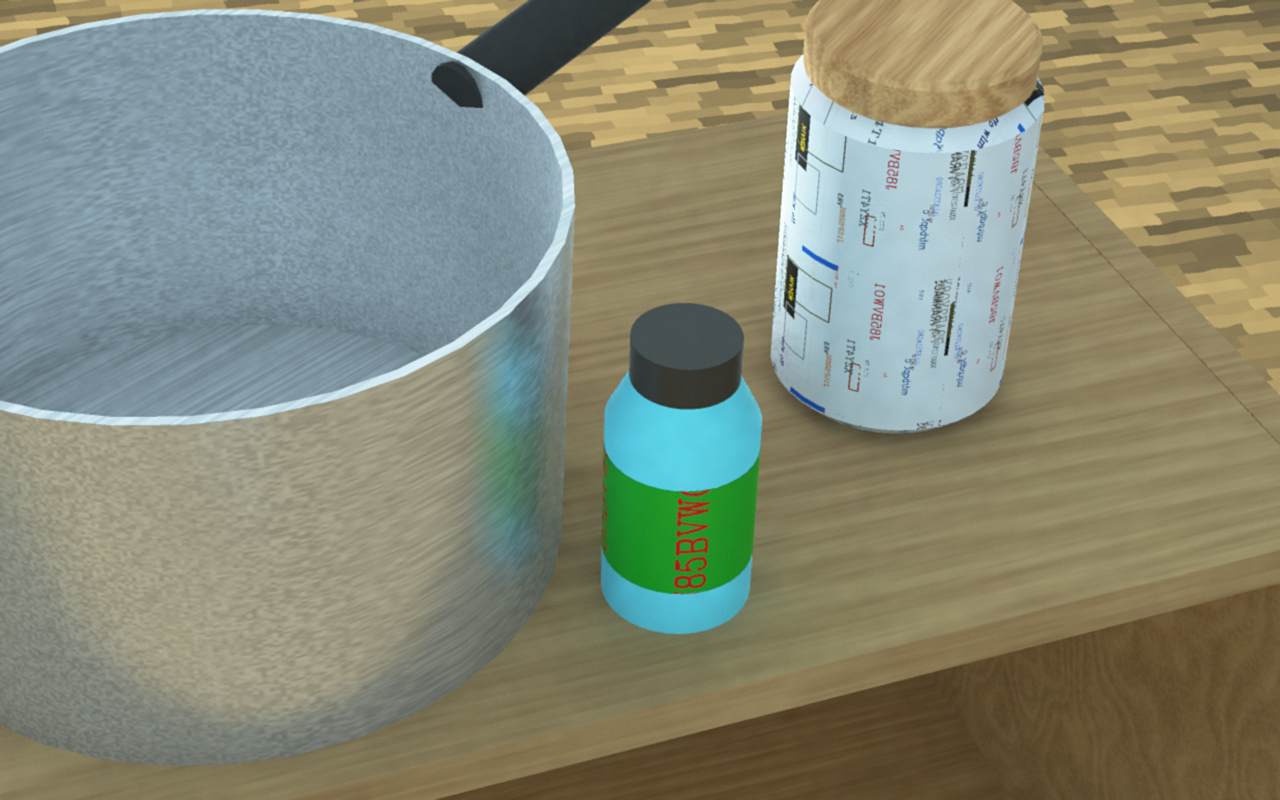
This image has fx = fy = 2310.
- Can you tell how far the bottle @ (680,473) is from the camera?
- 60.8 cm
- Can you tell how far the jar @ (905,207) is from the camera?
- 66.0 cm
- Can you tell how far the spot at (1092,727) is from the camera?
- 87.7 cm
